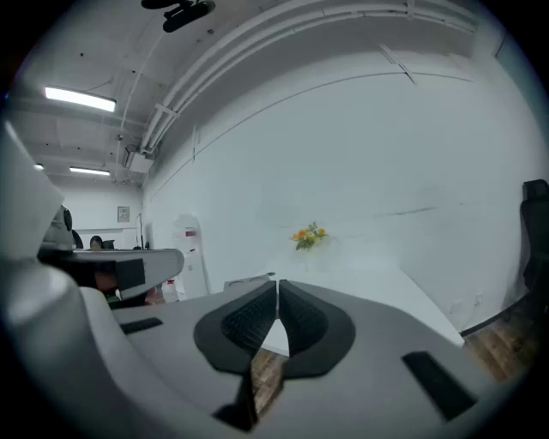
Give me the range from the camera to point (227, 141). 1.203 m
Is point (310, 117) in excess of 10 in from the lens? yes
